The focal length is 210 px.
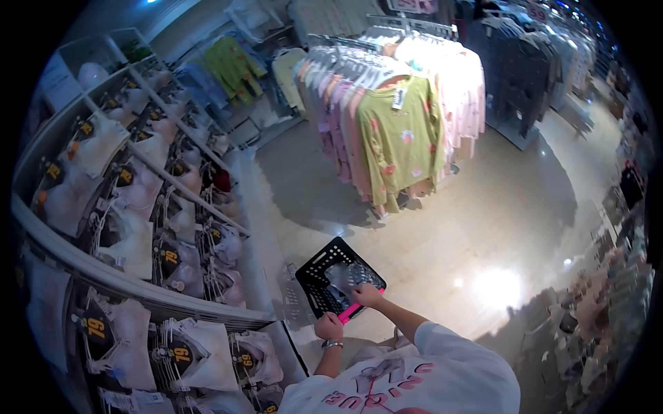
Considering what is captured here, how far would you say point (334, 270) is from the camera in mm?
1358

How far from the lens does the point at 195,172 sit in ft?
3.615

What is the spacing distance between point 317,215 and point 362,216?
16.00 inches

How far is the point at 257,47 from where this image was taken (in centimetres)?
163.8

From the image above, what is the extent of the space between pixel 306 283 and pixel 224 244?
54.3 centimetres

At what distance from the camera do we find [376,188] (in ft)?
3.469

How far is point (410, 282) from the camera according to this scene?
4.690ft

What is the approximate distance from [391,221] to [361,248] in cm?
32.7

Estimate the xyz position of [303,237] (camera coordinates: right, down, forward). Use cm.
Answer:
(-29.3, 21.4, 193.6)

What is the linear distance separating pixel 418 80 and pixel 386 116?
222 mm

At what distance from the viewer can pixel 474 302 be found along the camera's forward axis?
120.5 cm

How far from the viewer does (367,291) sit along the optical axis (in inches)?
24.80

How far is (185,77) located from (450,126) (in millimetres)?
2304

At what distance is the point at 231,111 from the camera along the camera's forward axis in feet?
6.723

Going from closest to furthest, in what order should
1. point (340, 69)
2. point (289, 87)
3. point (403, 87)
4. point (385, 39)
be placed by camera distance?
point (403, 87), point (340, 69), point (385, 39), point (289, 87)

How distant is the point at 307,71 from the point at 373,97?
54.9 centimetres

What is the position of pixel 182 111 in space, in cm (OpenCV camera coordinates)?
(-123.3, -82.5, 123.1)

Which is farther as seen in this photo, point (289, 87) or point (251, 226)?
point (289, 87)

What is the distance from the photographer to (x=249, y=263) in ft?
4.319

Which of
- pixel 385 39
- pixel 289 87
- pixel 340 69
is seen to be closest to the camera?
pixel 340 69

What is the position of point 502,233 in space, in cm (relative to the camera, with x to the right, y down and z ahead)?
(127.3, 14.3, 125.1)

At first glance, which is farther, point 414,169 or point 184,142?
point 184,142

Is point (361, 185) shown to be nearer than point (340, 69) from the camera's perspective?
No
